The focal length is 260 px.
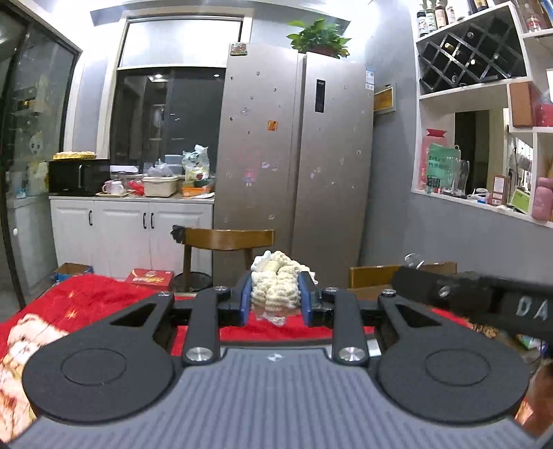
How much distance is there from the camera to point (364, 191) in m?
1.58

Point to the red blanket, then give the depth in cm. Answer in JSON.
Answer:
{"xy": [86, 304], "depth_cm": 42.2}

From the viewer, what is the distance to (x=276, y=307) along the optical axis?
127 mm

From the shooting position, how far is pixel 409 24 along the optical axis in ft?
3.66

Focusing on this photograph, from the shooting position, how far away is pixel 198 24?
1.81 meters

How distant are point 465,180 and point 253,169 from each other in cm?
114.7

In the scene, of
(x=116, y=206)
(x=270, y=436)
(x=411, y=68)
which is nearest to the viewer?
(x=270, y=436)

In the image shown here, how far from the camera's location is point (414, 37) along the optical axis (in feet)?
3.59

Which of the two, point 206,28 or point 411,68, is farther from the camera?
point 206,28

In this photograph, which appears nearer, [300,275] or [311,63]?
[300,275]

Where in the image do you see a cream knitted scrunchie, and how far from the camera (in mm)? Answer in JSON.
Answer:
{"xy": [275, 288], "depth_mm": 131}

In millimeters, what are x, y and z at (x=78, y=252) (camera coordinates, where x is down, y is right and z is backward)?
(275, -1578, -1598)

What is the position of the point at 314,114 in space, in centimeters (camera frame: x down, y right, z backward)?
(-60.6, 22.1, -140.8)

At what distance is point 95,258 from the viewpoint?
1.64 m

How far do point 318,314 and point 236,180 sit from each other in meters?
1.34

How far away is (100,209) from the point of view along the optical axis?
5.193ft

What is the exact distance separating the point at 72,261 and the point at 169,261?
2.976 feet

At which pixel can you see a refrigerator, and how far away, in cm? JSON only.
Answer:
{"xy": [297, 155], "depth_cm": 144.5}

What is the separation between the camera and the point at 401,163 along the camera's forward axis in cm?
136.6

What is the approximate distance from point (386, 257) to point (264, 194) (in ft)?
2.73
